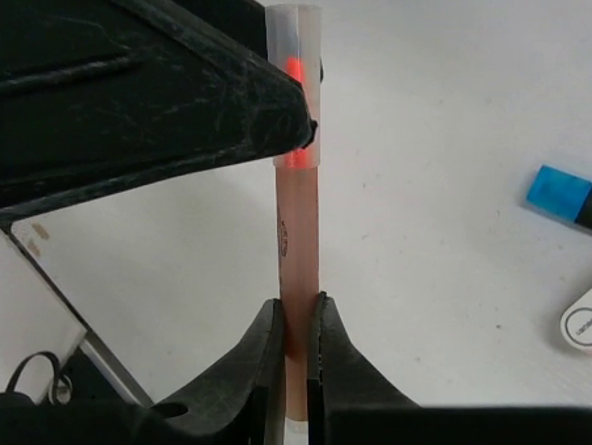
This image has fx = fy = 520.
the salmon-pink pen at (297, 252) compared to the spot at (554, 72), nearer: the salmon-pink pen at (297, 252)
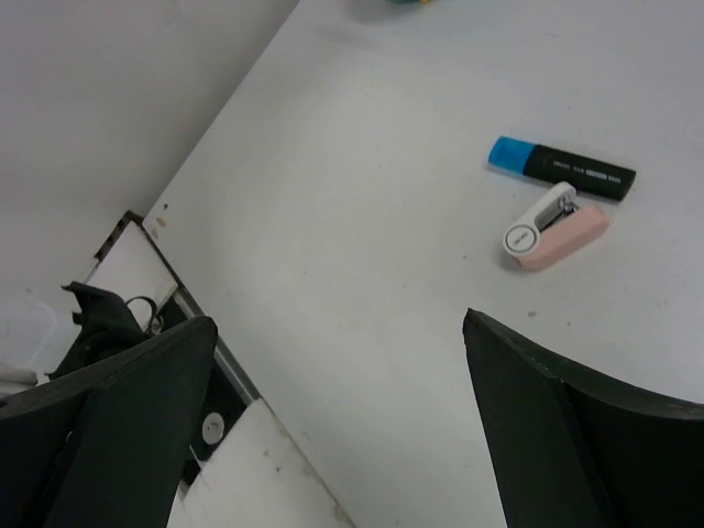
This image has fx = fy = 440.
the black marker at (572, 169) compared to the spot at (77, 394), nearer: the spot at (77, 394)
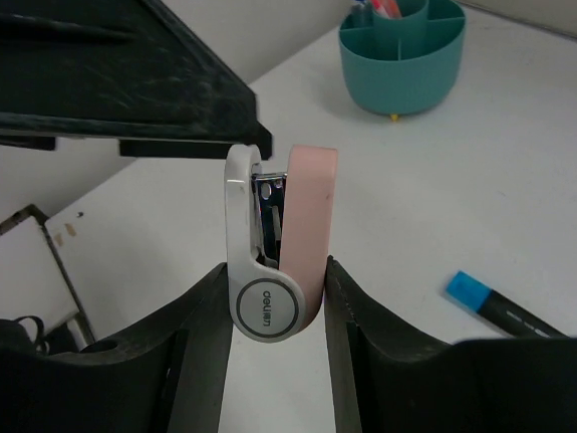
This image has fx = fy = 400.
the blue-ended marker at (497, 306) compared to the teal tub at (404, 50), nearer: the blue-ended marker
